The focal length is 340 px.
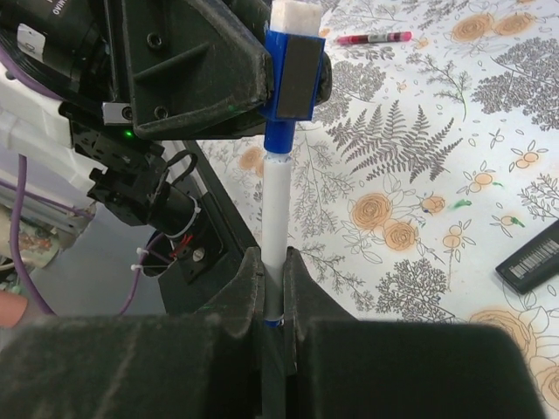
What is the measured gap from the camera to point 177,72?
13.0cm

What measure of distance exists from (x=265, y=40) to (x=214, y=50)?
2.6 centimetres

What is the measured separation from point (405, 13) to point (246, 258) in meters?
0.46

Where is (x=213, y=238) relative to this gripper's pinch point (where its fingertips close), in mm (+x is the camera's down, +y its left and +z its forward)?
(13, 83, 286)

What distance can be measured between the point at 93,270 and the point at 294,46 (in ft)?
2.04

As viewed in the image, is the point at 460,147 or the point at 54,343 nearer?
the point at 54,343

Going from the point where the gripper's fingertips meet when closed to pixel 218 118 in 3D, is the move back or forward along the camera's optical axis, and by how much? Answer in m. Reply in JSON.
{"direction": "back", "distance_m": 0.037}

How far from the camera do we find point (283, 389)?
294 millimetres

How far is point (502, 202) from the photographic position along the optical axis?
265 mm

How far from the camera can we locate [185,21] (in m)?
0.12

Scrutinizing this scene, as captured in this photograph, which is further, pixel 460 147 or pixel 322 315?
pixel 460 147

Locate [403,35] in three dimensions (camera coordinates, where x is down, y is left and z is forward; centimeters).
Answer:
(-21.8, -15.1, 41.6)

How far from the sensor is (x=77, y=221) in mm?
705

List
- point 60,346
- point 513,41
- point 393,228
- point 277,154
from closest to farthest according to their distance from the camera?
point 60,346
point 277,154
point 393,228
point 513,41

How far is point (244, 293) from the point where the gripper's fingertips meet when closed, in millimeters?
56

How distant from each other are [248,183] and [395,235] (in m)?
0.22

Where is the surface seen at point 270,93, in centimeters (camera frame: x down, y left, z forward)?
(-3.2, 0.3, 9.2)

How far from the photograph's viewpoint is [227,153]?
1.721 ft

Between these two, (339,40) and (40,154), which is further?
(339,40)

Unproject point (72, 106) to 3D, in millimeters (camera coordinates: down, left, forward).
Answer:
(-80, 157, 256)

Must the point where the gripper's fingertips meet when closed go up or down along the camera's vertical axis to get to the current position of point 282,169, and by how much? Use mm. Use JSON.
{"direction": "up", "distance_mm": 33}

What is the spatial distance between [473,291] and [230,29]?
0.24m

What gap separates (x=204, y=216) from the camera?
1.532 feet

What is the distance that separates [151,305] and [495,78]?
46.9 cm

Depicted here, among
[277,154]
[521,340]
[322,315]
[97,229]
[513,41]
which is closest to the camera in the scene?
[322,315]

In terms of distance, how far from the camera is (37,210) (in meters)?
0.66

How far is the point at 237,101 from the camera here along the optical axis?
10.0 centimetres
